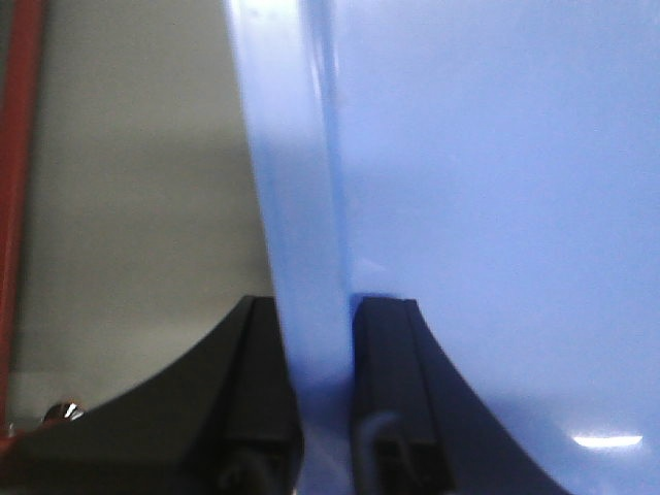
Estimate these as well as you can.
From the camera's viewpoint, the closer of point (574, 63) and point (327, 182) is point (327, 182).
The distance of point (617, 232) from point (468, 146) is about two inches.
Comparing point (617, 232) and point (414, 339), the smaller distance from the camera belongs to point (414, 339).
From where the picture was taken, point (361, 56) is about five inches away.
